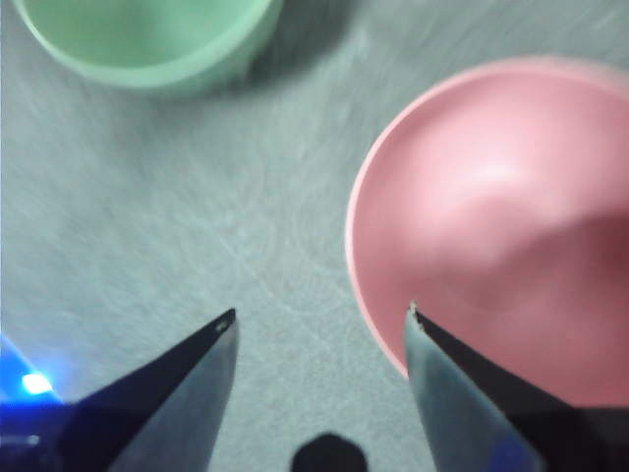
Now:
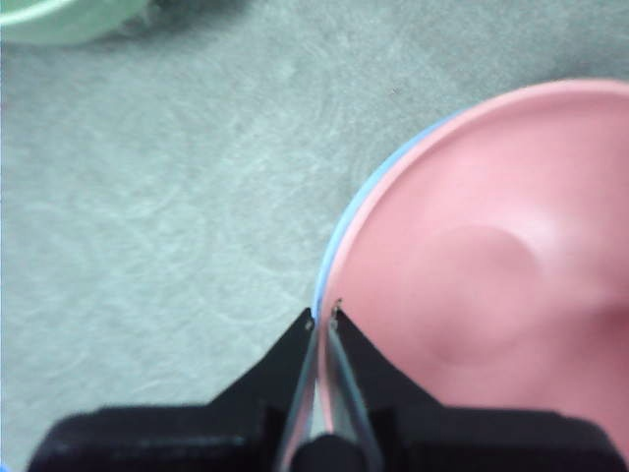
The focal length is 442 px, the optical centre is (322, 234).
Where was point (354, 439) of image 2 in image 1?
on the gripper
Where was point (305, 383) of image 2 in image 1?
on the gripper
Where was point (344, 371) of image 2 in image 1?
on the gripper
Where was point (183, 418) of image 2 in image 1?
on the gripper
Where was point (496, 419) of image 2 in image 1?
on the gripper
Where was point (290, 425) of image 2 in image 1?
on the gripper
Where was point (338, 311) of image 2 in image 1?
on the gripper
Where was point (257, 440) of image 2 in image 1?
on the gripper
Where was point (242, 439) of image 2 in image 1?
on the gripper
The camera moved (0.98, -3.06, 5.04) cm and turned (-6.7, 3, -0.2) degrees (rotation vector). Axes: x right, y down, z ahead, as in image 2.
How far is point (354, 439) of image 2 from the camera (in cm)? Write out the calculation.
Match in image 1: it moves with the camera, so can't triangulate
Estimated depth ≈ 8.3 cm
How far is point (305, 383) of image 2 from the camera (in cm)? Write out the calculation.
Match in image 1: it moves with the camera, so can't triangulate
Estimated depth ≈ 9.5 cm
